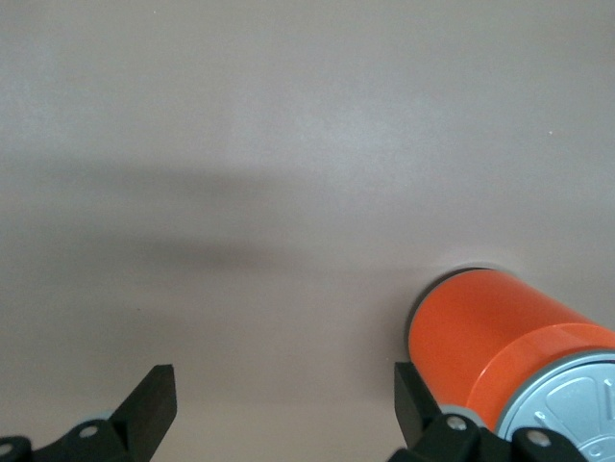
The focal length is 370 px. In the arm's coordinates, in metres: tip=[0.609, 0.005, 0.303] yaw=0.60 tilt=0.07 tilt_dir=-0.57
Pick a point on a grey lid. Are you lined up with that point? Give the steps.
Grey lid: pixel (569, 398)
Going straight down, the gripper lands at: (291, 236)
Gap right in the image ~ 0.221 m
Gap up in the image ~ -0.097 m
Image right, in the arm's axes = (cos(yaw), sin(yaw)) = (cos(0.60), sin(0.60)) = (0.825, 0.565)
Image up, in the arm's axes = (-sin(yaw), cos(yaw)) = (-0.565, 0.825)
Move = gap right * image right + gap up * image up = 0.221 * (0.825, 0.565) + (-0.097) * (-0.565, 0.825) = (0.237, 0.045) m
Target = tip + move = (0.609, 0.005) + (0.237, 0.045) = (0.846, 0.050) m
Distance to move = sqrt(0.237**2 + 0.045**2) = 0.241 m
Lined up (within 0.02 m)? 0.241 >= 0.02, so no
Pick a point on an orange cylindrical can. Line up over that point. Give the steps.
Orange cylindrical can: pixel (485, 332)
Going straight down, the gripper lands at: (291, 236)
Gap right in the image ~ 0.184 m
Gap up in the image ~ -0.070 m
Image right, in the arm's axes = (cos(yaw), sin(yaw)) = (cos(0.60), sin(0.60)) = (0.825, 0.565)
Image up, in the arm's axes = (-sin(yaw), cos(yaw)) = (-0.565, 0.825)
Move = gap right * image right + gap up * image up = 0.184 * (0.825, 0.565) + (-0.070) * (-0.565, 0.825) = (0.191, 0.046) m
Target = tip + move = (0.609, 0.005) + (0.191, 0.046) = (0.800, 0.051) m
Distance to move = sqrt(0.191**2 + 0.046**2) = 0.196 m
Already lined up (within 0.02 m)? 0.196 >= 0.02, so no
